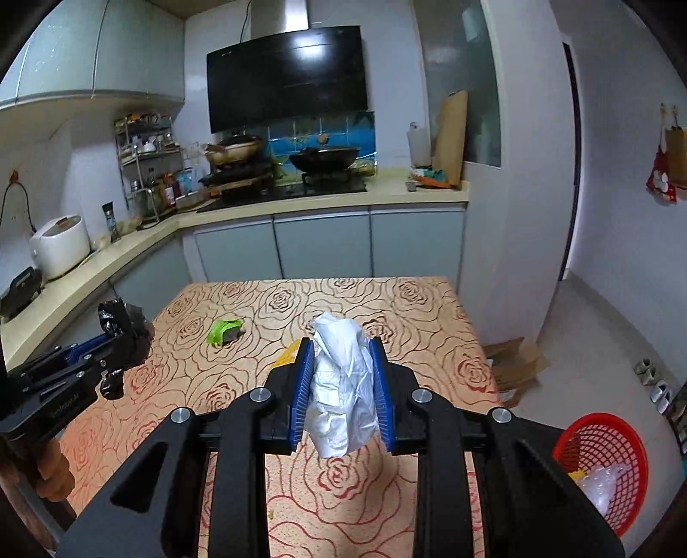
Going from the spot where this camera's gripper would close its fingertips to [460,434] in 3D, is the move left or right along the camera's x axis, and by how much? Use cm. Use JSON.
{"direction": "right", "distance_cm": 3.1}

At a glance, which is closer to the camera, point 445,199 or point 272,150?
point 445,199

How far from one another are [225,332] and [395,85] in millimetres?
1445

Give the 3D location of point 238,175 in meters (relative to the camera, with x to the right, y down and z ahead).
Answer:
(-0.437, -0.450, 0.998)

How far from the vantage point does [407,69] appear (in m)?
1.07

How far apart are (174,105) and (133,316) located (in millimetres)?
1617

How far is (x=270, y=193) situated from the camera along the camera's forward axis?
3.524ft

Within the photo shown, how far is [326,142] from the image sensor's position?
107.2cm

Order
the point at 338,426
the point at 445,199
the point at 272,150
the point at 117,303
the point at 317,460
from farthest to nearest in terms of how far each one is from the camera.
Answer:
the point at 272,150
the point at 445,199
the point at 317,460
the point at 117,303
the point at 338,426

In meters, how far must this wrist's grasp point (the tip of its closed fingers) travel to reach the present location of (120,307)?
0.18

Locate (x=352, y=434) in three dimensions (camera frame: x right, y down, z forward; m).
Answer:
(0.005, 0.068, 0.104)

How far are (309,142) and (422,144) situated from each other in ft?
2.00

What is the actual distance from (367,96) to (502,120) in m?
0.88

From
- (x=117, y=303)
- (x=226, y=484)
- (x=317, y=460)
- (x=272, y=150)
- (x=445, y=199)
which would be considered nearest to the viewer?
(x=226, y=484)

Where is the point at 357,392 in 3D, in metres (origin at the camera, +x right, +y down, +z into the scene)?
(0.007, 0.048, 0.108)

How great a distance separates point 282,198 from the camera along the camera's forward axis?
3.231ft

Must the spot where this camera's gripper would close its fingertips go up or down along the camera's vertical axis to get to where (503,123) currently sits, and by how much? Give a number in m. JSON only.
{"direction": "up", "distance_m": 0.485}

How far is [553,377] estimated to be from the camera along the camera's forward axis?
36.49 inches

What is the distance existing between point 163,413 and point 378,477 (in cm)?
29.9

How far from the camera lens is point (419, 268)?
1.04 m

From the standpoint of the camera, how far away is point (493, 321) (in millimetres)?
849

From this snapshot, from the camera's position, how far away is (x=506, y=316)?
2.739ft

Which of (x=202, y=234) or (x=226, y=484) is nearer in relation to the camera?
(x=226, y=484)

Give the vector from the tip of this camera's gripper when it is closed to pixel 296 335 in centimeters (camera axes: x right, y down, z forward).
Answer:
(-7.6, 5.1, 29.8)

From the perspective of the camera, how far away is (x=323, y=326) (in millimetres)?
127

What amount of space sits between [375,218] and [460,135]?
46.9cm
